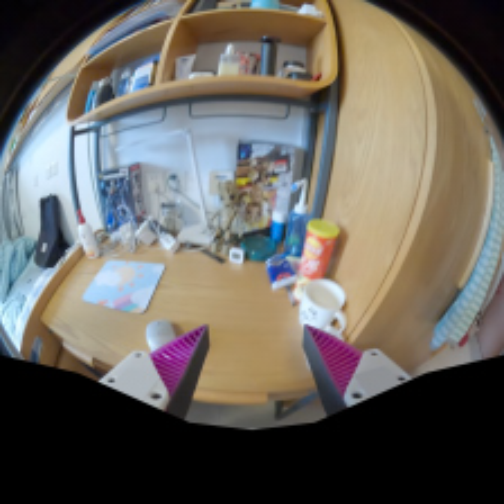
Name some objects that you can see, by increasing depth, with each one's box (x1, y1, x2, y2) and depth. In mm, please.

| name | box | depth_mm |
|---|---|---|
| white computer mouse | [146, 320, 176, 351] | 343 |
| red chip canister | [295, 218, 340, 299] | 385 |
| white mug | [299, 279, 346, 338] | 423 |
| blue mouse pad | [83, 261, 164, 313] | 493 |
| white bottle with red cap | [76, 209, 99, 259] | 537 |
| blue snack packet | [266, 254, 297, 290] | 554 |
| blue bottle | [284, 180, 310, 256] | 588 |
| blue bottle | [270, 209, 286, 245] | 683 |
| white desk lamp | [115, 128, 214, 245] | 731 |

